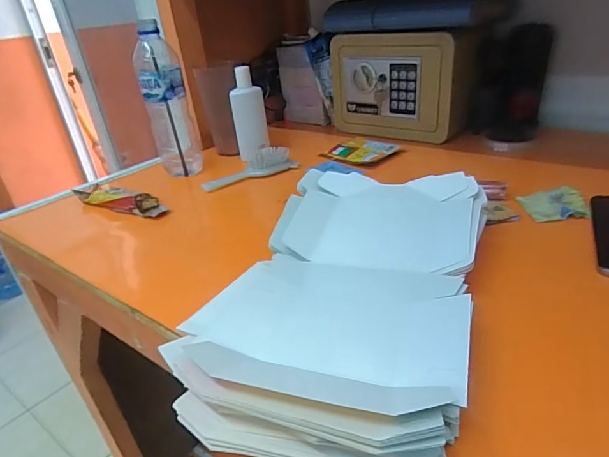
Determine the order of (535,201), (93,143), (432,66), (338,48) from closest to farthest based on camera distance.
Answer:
(535,201) → (432,66) → (338,48) → (93,143)

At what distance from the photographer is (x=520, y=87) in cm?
68.5

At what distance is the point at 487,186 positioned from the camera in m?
0.539

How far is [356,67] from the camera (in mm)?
766

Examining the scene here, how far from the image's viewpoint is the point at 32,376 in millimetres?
1508

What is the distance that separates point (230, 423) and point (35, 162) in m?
2.165

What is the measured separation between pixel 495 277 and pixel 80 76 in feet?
6.325

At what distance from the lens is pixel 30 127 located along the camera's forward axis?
200.2cm

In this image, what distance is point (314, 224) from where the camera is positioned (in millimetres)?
449

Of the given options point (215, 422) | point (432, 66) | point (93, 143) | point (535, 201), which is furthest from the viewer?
point (93, 143)

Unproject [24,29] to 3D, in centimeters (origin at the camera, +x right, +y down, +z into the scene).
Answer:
(-115.5, -82.2, 190.3)

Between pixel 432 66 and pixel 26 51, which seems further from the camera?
pixel 26 51

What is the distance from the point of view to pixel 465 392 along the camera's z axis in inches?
9.72

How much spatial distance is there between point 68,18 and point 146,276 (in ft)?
4.910

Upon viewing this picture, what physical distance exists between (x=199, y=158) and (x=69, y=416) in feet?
3.458

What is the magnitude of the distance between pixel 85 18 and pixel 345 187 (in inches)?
68.15

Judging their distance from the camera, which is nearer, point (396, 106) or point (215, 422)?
point (215, 422)

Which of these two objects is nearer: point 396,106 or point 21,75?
point 396,106

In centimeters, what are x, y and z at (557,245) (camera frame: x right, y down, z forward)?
(25.7, 1.7, 43.2)

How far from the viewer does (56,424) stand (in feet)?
4.326

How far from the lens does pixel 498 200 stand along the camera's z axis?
1.737 feet

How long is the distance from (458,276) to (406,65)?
469mm

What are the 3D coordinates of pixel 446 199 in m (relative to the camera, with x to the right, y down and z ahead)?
(0.147, -0.030, 0.448)
